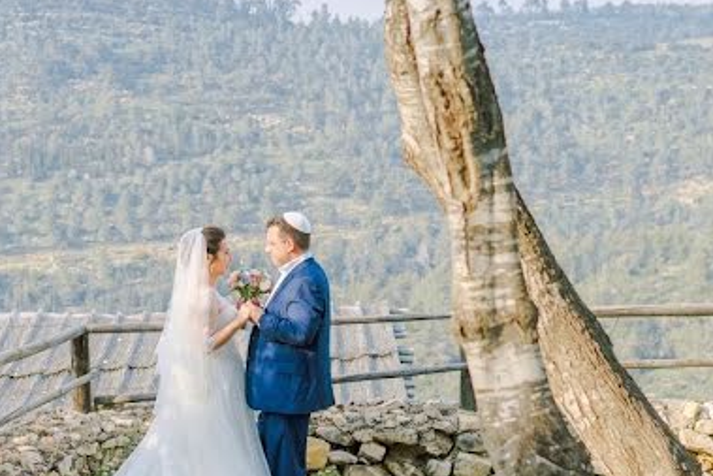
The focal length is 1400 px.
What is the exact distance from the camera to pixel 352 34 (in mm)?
71177

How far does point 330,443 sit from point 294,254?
220 cm

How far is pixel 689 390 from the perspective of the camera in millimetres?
36124

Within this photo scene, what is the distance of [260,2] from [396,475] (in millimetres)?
65087

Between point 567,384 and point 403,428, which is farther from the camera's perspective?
point 403,428

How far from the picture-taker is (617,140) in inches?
2358

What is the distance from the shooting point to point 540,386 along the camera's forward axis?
3825 millimetres

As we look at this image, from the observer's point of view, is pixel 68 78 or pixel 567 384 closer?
pixel 567 384

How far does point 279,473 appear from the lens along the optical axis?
8219 mm

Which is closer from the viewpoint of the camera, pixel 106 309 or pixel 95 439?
pixel 95 439

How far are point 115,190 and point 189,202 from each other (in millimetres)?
3329

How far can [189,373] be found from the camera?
7993 millimetres

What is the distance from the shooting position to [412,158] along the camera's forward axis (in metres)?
4.09

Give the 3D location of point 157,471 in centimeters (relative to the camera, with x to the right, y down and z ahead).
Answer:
(-113, 132, 788)

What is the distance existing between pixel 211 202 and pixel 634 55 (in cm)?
2307

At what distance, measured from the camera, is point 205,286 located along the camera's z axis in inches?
317

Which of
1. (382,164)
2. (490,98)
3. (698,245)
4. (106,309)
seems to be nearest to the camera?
(490,98)

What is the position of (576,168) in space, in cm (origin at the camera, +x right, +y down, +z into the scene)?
(881, -283, 5767)

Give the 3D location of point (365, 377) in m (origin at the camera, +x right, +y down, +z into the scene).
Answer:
(0.06, 1.02, 10.43)

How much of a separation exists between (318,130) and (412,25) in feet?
197

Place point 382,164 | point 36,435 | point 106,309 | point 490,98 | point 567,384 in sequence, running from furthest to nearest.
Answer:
point 382,164, point 106,309, point 36,435, point 567,384, point 490,98

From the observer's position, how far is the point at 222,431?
7.97m

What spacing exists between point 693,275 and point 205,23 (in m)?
33.3
